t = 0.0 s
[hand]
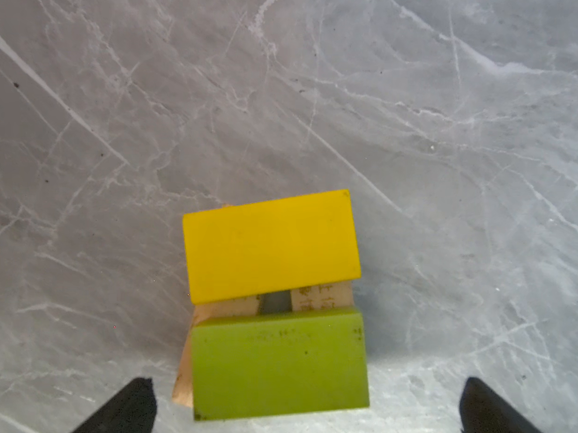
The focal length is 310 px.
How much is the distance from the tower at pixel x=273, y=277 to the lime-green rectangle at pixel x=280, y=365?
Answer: That's roughly 2.8 centimetres.
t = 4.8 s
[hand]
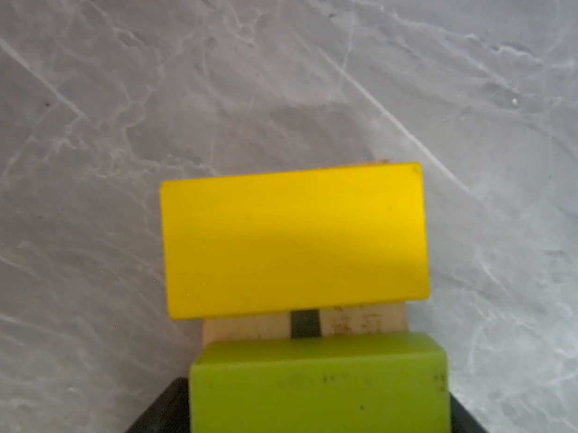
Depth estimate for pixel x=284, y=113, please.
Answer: The camera is 10.2 centimetres from pixel x=284, y=113.
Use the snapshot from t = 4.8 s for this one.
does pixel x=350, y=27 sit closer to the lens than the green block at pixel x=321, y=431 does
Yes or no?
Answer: no
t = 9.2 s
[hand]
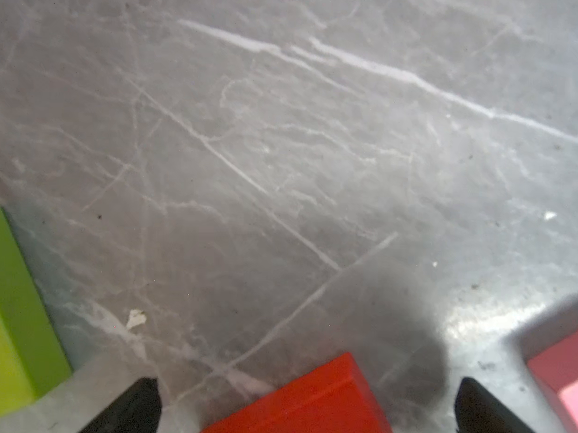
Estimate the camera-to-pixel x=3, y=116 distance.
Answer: Close to 10.9 centimetres.
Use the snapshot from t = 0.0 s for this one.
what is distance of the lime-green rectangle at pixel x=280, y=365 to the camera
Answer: 11.0 centimetres from the camera.
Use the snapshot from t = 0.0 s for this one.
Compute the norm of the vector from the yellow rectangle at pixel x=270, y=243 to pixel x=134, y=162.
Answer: Around 7.9 centimetres, point to point.
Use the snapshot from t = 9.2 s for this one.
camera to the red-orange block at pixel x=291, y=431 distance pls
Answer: That's 9.3 centimetres.
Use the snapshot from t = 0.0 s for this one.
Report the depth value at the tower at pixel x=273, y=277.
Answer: 11.3 centimetres, roughly.
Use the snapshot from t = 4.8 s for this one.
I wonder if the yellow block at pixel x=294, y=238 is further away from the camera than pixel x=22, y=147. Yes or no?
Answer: no
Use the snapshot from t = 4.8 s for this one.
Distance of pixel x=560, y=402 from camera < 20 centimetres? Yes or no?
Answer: yes
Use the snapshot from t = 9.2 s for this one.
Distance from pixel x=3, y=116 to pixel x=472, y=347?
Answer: Roughly 16.8 centimetres.
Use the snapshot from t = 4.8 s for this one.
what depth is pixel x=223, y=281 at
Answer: Roughly 7.4 centimetres.
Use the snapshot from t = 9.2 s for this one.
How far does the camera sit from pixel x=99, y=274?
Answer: The camera is 11.1 centimetres from pixel x=99, y=274.
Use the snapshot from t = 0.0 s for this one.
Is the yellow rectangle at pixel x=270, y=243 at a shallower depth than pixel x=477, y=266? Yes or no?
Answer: yes
